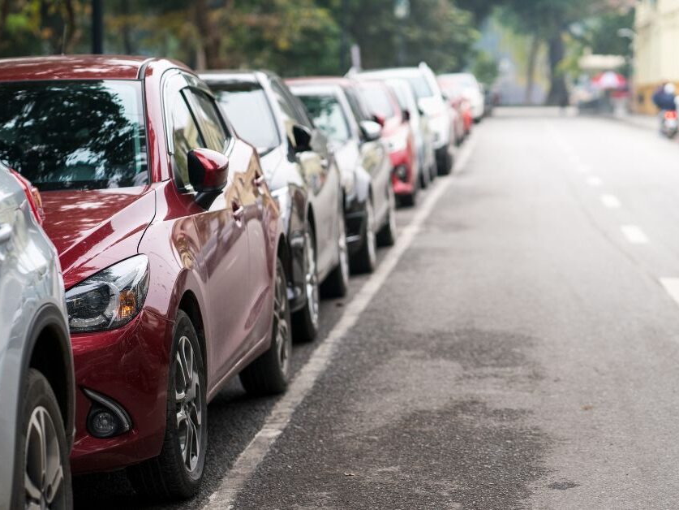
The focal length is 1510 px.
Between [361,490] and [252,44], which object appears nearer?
[361,490]

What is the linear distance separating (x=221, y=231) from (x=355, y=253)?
623 cm

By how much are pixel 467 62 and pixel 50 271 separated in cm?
7436

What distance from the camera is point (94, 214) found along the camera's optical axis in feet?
17.4

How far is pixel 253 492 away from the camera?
5.55 metres

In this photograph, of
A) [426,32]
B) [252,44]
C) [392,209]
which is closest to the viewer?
[392,209]

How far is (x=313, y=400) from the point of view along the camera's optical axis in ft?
23.8

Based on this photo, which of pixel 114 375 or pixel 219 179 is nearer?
pixel 114 375

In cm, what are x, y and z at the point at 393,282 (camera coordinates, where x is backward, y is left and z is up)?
(-1177, -42, -21)

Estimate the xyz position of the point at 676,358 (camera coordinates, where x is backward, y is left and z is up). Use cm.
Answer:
(-816, -183, -56)

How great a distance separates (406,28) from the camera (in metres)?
58.1

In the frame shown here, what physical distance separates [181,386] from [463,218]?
1233 centimetres

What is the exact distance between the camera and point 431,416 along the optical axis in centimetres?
681

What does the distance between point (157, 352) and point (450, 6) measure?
6203 cm

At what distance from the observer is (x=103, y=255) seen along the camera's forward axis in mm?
4960

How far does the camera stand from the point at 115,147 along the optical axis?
605 cm

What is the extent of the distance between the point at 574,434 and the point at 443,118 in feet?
64.6

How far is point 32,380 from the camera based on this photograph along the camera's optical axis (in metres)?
3.63

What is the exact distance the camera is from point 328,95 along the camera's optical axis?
42.8 feet

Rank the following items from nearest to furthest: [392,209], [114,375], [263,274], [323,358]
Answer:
[114,375], [263,274], [323,358], [392,209]

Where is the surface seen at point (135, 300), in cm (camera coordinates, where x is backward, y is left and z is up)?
(-489, 66, -15)

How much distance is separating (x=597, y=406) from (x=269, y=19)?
2764cm

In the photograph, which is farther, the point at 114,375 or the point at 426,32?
the point at 426,32
